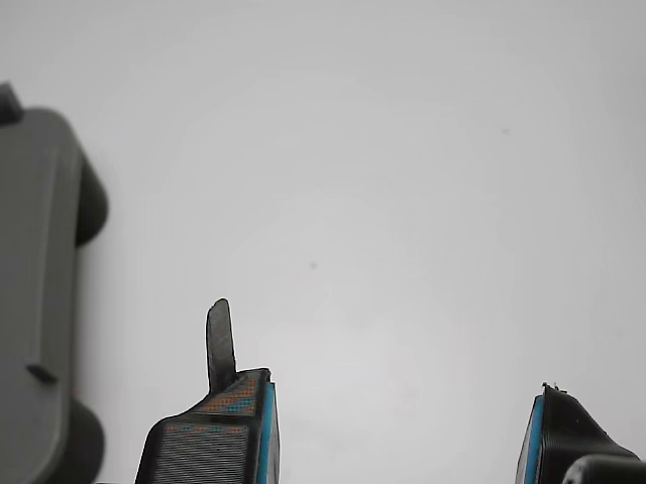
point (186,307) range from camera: 31 cm
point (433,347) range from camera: 30 cm
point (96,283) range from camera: 32 cm
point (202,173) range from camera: 34 cm
